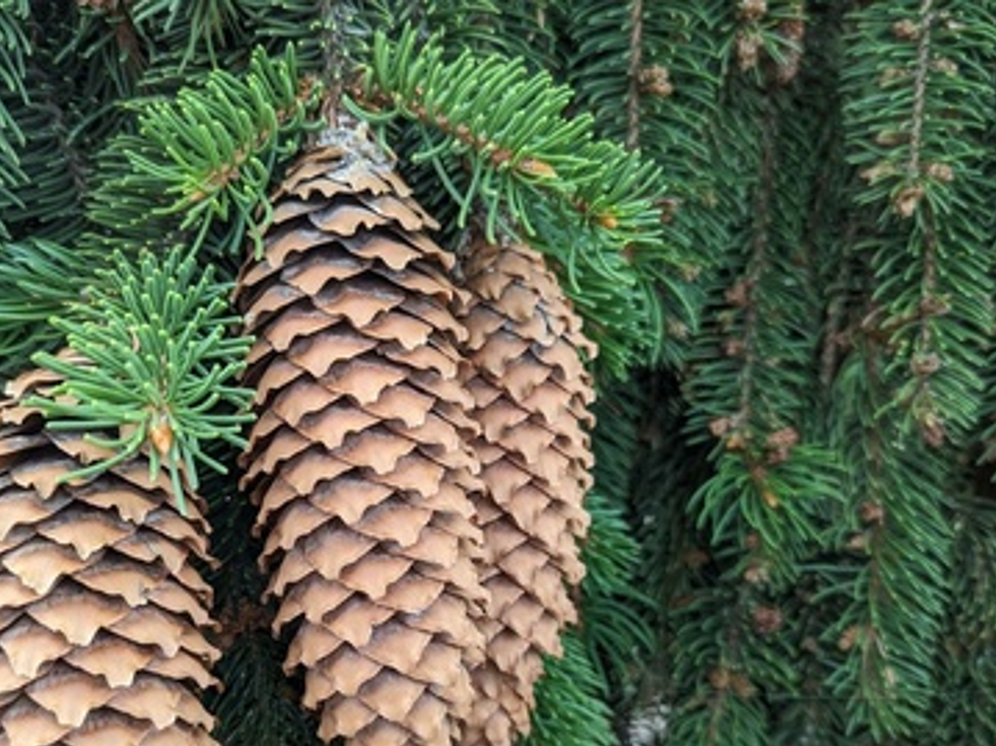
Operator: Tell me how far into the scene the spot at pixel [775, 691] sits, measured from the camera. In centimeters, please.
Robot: 47.7 cm
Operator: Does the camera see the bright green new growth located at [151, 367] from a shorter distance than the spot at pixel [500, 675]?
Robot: yes
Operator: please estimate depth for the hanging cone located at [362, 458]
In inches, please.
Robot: 14.1 in
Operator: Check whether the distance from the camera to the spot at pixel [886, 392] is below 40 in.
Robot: yes
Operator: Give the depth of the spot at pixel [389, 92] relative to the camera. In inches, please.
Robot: 14.8 in
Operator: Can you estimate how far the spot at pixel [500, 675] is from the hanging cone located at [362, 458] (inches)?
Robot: 2.5 in
